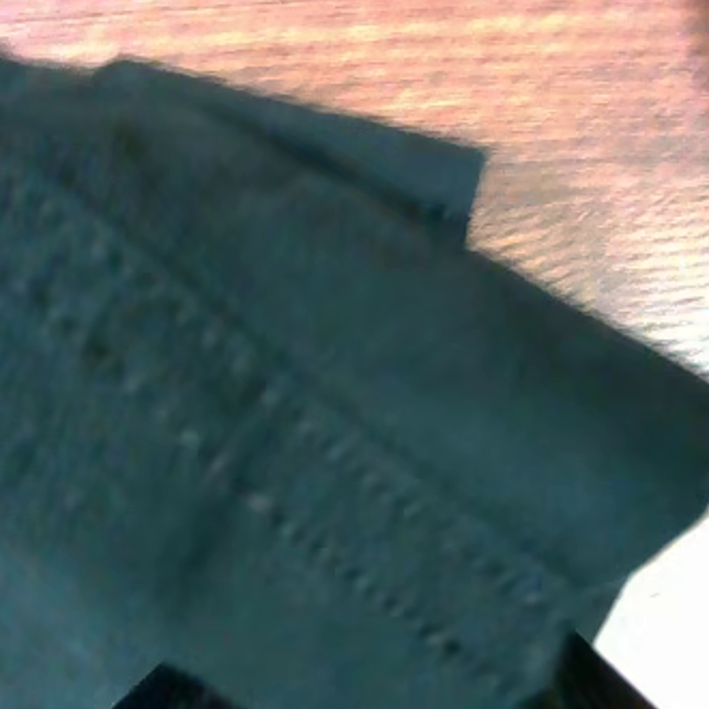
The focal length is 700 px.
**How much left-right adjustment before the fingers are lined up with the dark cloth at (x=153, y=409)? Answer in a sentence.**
Centering the tool tip on the dark cloth at (x=153, y=409) calls for a sideways translation of 2.9 cm to the left.

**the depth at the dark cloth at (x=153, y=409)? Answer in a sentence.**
The dark cloth at (x=153, y=409) is at a depth of 8.3 cm.

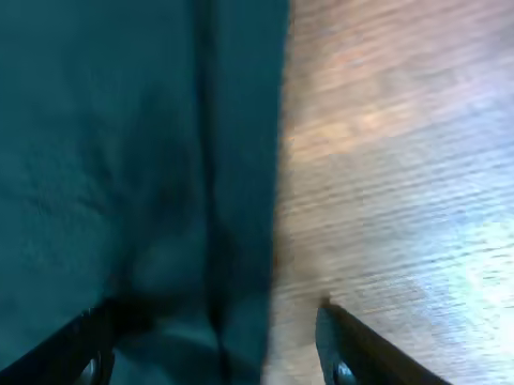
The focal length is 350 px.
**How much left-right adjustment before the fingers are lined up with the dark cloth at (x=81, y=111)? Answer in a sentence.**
Centering the tool tip on the dark cloth at (x=81, y=111) calls for a sideways translation of 3.8 cm to the left.

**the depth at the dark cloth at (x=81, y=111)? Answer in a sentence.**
The dark cloth at (x=81, y=111) is at a depth of 9.3 cm.

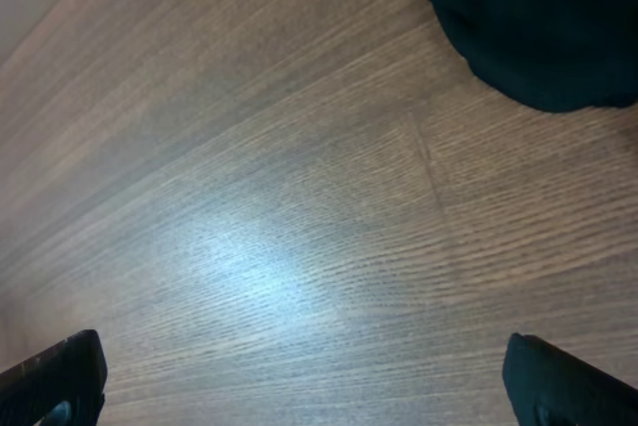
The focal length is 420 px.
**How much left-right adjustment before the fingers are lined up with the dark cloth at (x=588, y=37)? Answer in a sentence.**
Centering the tool tip on the dark cloth at (x=588, y=37) calls for a sideways translation of 11.1 cm to the right.

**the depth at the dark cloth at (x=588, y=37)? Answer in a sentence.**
The dark cloth at (x=588, y=37) is at a depth of 16.7 cm.

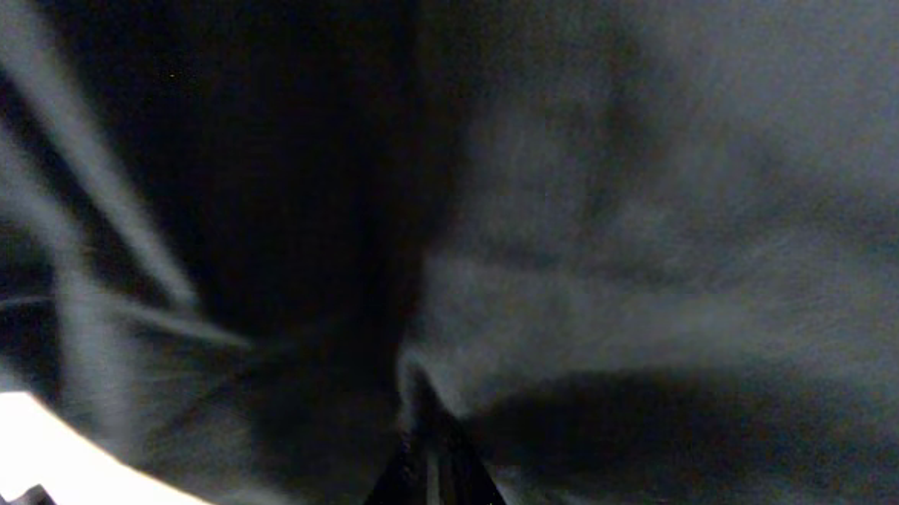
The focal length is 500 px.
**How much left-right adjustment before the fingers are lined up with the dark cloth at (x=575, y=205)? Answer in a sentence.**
Centering the tool tip on the dark cloth at (x=575, y=205) calls for a sideways translation of 2.2 cm to the right.

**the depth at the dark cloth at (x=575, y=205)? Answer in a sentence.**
The dark cloth at (x=575, y=205) is at a depth of 8.2 cm.

